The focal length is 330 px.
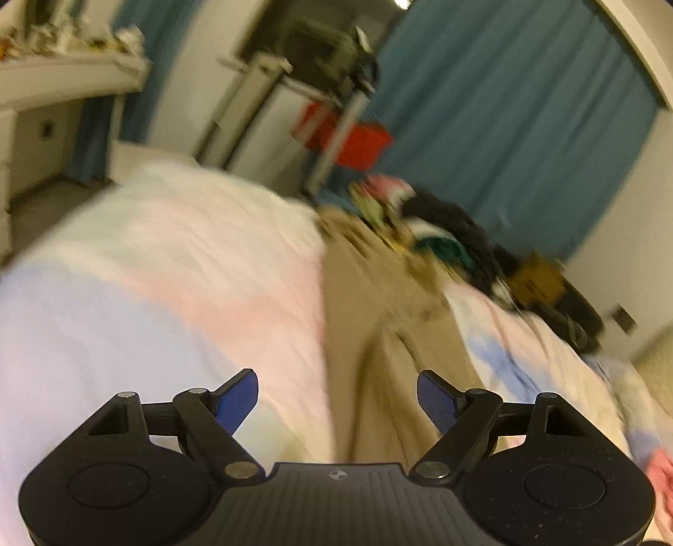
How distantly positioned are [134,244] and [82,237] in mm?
64

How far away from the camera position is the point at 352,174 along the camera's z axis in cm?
147.5

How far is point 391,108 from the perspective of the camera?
1423mm

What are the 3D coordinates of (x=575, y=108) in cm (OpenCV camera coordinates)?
(133.5, -95.1, 126.8)

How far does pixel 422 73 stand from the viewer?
4.307 ft

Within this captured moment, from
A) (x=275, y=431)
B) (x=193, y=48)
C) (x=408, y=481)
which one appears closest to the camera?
(x=408, y=481)

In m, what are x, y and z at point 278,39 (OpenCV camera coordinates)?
(-0.303, -1.238, 1.364)

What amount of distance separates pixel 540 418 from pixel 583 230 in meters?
2.276

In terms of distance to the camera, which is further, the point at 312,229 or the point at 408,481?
the point at 312,229

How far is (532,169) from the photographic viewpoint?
1.510m

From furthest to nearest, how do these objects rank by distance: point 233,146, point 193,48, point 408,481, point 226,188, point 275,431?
point 193,48
point 233,146
point 226,188
point 275,431
point 408,481

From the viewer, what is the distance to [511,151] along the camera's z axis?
1484 millimetres

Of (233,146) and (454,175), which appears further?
(454,175)

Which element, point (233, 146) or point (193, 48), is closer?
point (233, 146)

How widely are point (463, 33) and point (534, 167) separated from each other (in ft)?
2.706

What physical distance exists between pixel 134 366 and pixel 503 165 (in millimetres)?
1826

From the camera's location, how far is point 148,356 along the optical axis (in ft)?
0.720

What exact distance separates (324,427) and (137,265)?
24.0cm

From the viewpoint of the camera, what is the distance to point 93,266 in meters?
0.249

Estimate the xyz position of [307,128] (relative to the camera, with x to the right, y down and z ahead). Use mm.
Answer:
(-115, -577, 1197)

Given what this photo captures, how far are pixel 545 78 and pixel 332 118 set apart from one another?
48.34 inches

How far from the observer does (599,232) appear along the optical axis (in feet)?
5.184

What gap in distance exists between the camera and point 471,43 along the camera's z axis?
1.195 m
